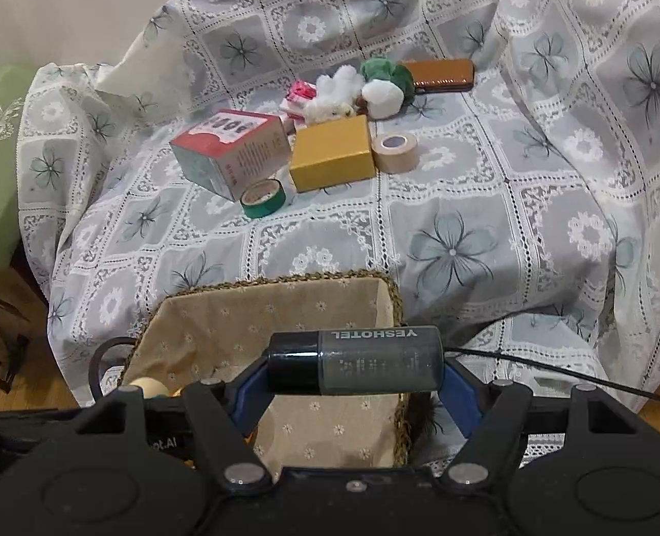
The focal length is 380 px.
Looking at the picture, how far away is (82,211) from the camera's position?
524mm

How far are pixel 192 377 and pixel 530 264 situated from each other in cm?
33.3

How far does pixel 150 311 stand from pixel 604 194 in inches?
18.08

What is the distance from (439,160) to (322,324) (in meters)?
0.202

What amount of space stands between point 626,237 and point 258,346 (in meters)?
0.360

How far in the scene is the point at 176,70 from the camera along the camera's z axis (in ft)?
1.919

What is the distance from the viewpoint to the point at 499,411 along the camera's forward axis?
7.4 cm

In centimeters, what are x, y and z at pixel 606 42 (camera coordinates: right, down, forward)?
(25.1, -21.2, 23.8)

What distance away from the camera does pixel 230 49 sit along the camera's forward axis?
0.548m

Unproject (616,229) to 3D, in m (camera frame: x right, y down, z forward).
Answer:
(0.246, -0.034, 0.262)

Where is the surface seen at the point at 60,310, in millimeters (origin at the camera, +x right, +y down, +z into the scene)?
(-360, 55, 414)

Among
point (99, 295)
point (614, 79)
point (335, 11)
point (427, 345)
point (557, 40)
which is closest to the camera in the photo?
point (427, 345)

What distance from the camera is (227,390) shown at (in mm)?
107

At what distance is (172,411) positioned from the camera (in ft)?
0.277

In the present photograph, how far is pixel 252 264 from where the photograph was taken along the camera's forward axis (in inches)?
13.77

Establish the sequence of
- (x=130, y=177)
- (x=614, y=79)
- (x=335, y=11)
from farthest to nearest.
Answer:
(x=130, y=177), (x=335, y=11), (x=614, y=79)

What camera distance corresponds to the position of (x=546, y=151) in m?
0.338

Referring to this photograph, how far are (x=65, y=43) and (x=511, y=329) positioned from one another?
923 mm

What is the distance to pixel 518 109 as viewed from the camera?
1.359 ft

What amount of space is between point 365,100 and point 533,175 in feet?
0.791

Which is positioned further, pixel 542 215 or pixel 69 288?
pixel 69 288

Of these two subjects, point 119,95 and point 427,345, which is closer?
point 427,345

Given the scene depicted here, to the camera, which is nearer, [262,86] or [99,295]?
[99,295]
